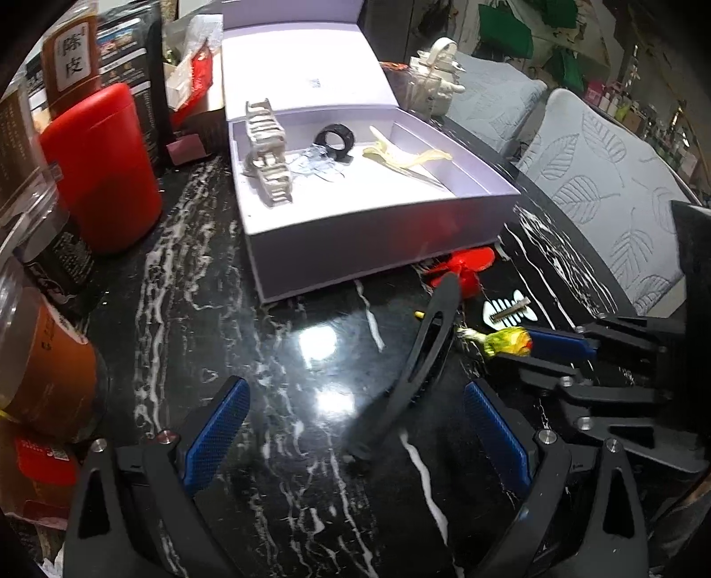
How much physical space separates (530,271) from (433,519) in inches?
8.84

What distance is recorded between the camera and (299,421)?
0.134 metres

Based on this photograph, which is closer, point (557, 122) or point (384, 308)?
point (384, 308)

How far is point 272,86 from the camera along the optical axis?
0.248m

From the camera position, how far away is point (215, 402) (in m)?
0.085

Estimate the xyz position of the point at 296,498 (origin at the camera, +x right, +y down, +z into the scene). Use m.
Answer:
(-0.029, 0.100, 0.110)

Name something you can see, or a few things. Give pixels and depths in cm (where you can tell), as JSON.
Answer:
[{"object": "black ring", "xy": [335, 139]}, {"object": "long black hair clip", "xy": [422, 355], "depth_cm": 14.4}, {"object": "open lilac box", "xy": [377, 240], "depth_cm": 17.1}, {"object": "silver watch band", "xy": [267, 151]}, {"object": "cream clip", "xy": [403, 154]}, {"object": "red canister", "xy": [102, 168]}]

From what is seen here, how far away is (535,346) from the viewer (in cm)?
14.4

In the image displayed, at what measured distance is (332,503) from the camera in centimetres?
11.0

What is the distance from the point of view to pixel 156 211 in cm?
20.9

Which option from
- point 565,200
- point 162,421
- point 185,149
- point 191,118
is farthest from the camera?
point 565,200

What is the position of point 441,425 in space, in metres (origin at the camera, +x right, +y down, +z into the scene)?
(0.050, 0.071, 0.139)

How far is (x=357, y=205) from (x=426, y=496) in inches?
9.20

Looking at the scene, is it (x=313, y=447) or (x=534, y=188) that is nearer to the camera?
(x=313, y=447)

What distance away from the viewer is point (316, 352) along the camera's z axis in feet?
0.523

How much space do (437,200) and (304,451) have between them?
0.169 metres

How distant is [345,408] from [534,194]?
0.400 metres

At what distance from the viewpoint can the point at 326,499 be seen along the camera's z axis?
111 mm
